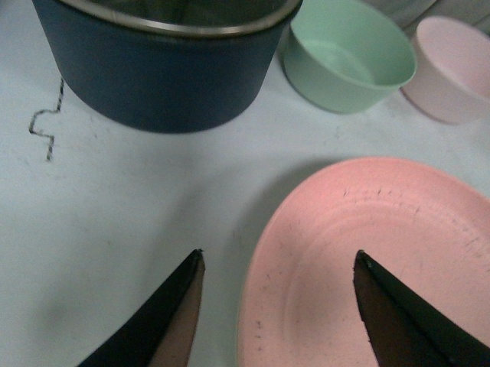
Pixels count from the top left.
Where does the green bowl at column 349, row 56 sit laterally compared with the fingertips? Right 3.9 inches.
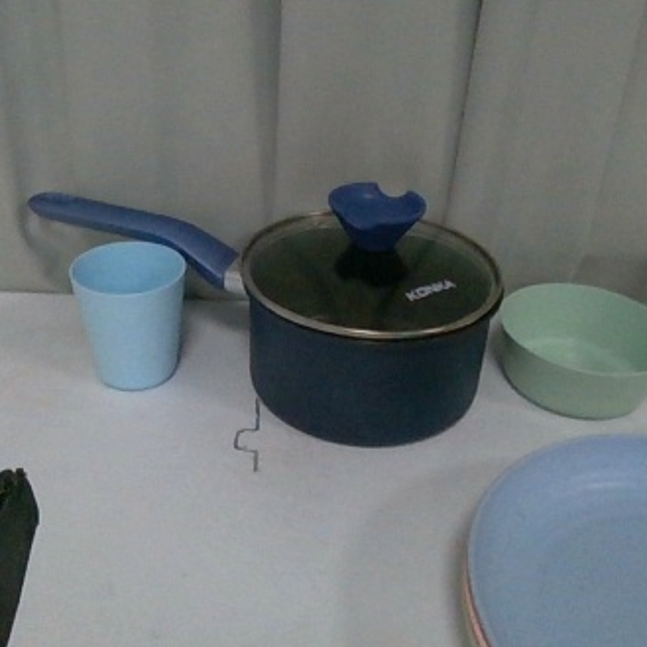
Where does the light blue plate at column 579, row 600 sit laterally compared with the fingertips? Right 5.8 inches.
